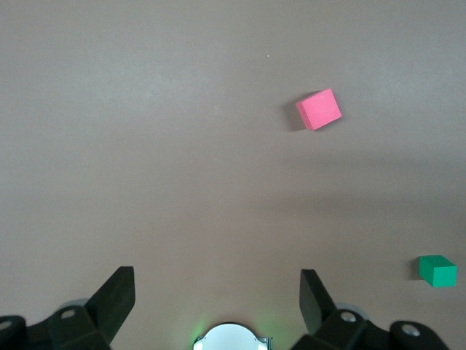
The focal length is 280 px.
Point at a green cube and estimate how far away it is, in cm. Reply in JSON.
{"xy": [437, 270], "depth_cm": 60.9}
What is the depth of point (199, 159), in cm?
62.4
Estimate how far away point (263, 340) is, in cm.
71.6
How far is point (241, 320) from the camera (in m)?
0.706
